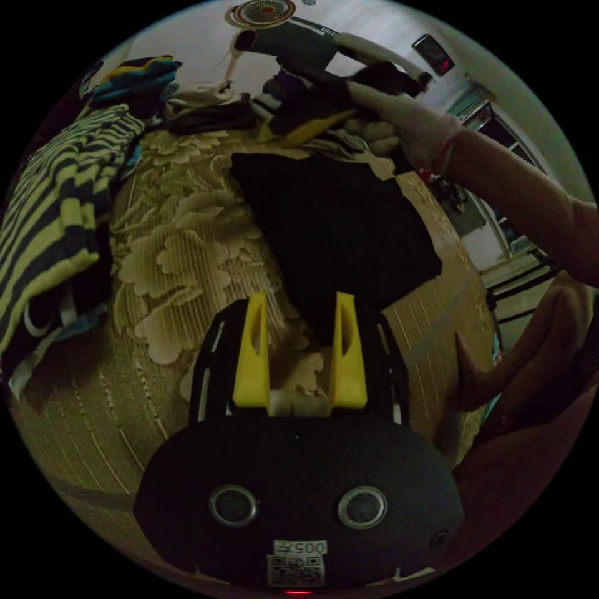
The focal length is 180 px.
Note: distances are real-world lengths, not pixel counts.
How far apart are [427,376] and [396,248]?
0.904ft

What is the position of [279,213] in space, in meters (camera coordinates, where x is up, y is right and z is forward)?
(0.131, -0.033, 0.231)

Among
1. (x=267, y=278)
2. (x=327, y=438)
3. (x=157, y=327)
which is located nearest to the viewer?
(x=327, y=438)

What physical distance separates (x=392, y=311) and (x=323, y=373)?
17.6cm

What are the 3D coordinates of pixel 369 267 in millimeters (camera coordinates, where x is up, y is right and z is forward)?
(61, 109, 269)

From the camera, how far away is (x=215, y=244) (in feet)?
0.628

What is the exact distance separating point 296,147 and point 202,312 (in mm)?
448

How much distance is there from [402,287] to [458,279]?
0.516 meters

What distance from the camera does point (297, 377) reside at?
0.620 ft

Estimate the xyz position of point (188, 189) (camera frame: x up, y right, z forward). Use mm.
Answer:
(172, -170, 194)

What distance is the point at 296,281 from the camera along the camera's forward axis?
21.4 cm

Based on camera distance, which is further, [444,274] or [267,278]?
[444,274]

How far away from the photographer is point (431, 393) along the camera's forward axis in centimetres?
28.7

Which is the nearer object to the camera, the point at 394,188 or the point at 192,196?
the point at 192,196

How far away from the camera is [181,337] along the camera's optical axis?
0.152 meters

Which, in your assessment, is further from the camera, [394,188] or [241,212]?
[394,188]

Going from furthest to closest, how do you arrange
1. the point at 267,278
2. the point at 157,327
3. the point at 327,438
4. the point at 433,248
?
1. the point at 433,248
2. the point at 267,278
3. the point at 157,327
4. the point at 327,438

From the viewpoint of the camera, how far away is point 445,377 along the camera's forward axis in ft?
1.068

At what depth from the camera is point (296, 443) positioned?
0.045 m

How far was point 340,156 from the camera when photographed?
41.2cm

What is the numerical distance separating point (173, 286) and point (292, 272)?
0.142 metres

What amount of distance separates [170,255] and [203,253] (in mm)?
42

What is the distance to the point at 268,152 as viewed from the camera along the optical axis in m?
0.286
